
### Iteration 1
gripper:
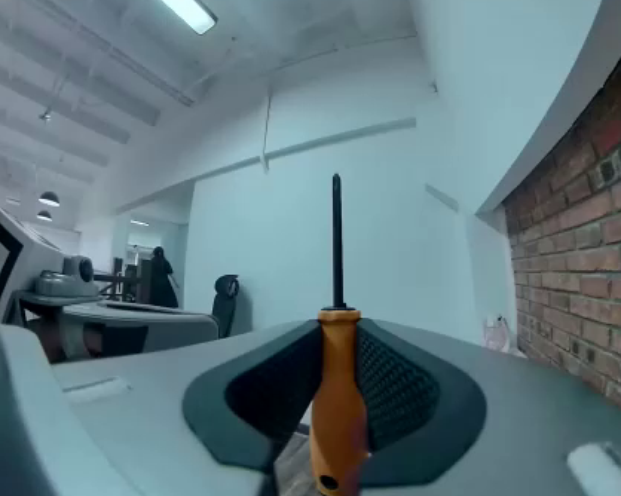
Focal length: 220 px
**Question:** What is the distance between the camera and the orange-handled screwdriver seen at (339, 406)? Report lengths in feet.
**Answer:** 0.3 ft

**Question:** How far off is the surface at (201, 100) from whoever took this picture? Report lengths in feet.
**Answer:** 8.4 ft


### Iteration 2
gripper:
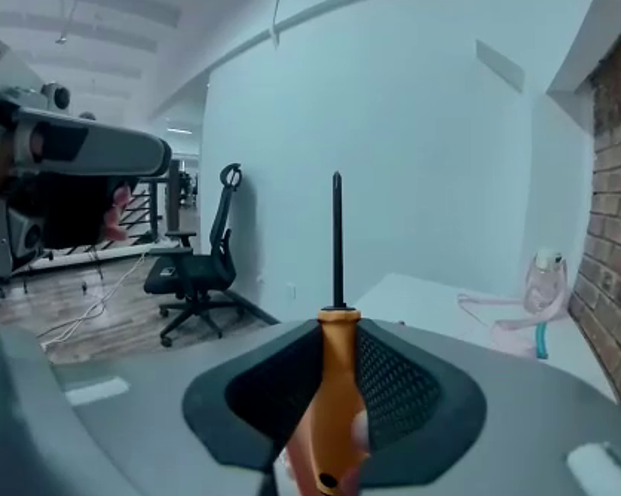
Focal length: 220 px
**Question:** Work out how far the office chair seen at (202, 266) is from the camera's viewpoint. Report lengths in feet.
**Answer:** 5.1 ft

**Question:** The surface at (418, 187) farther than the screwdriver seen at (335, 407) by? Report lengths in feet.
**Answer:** 2.3 ft

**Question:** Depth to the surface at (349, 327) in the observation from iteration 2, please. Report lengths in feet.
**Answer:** 0.4 ft

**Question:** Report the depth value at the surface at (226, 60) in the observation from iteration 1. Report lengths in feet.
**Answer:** 6.3 ft

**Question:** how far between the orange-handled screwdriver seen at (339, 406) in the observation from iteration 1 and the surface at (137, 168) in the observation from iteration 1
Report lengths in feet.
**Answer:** 14.9 ft

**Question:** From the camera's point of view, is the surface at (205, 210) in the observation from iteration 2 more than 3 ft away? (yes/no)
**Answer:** yes

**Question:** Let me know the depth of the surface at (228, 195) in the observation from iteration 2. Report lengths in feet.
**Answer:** 4.5 ft

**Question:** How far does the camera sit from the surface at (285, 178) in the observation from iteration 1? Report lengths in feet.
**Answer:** 5.7 ft

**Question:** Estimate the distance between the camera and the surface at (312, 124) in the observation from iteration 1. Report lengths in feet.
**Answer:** 5.3 ft

